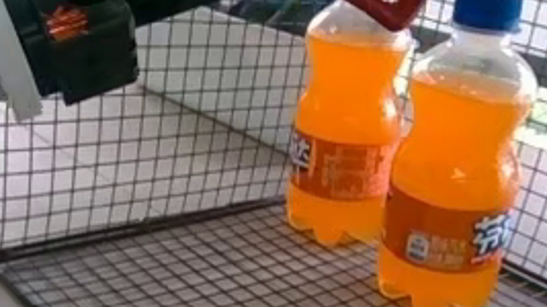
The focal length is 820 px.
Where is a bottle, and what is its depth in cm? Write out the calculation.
Location: (451, 195)
Opposite edges: (403, 142), (516, 163)
Size in the image = sqrt((516 - 403)**2 + (163 - 142)**2) = 115 px
True size ~ 5.4 cm
Depth = focal length * true size / size in the image = 820 * 5.4 / 115 = 38.5 cm
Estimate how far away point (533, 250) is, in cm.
49.4
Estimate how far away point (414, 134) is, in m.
0.39
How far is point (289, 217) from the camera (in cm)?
49.6
